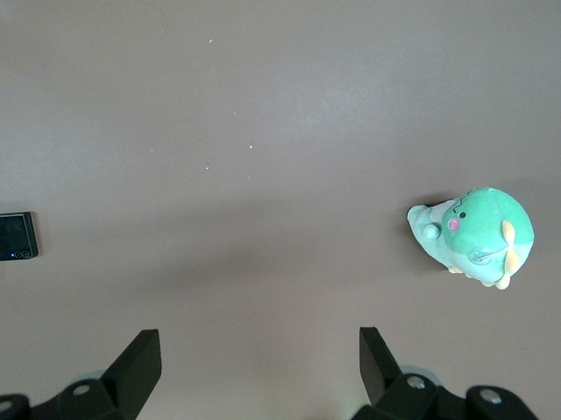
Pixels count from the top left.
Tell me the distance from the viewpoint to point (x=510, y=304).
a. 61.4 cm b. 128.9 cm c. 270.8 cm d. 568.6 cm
a
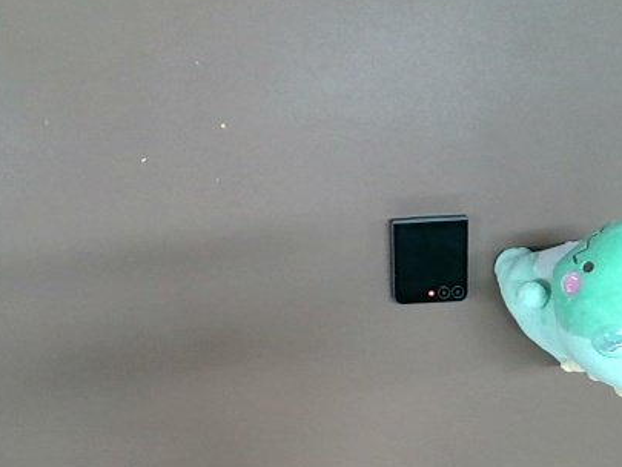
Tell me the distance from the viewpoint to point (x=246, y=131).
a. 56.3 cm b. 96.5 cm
a
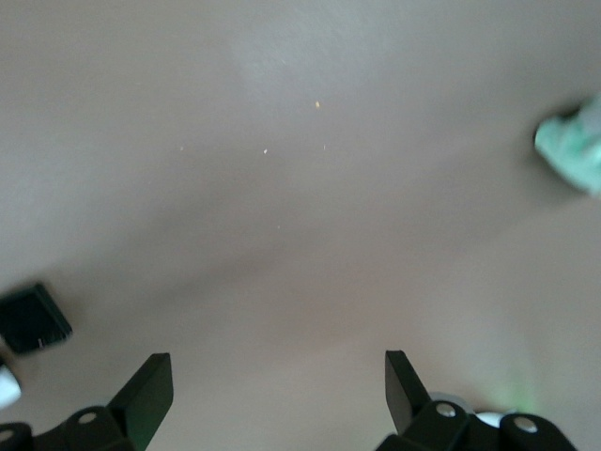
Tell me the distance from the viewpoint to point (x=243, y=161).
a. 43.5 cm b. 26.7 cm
a
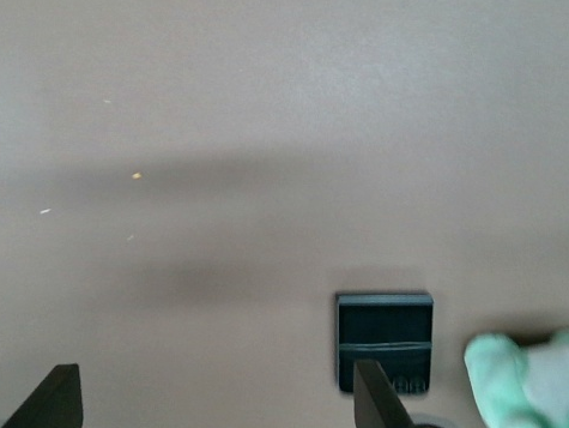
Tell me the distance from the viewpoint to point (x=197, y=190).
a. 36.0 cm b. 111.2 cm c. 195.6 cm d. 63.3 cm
a
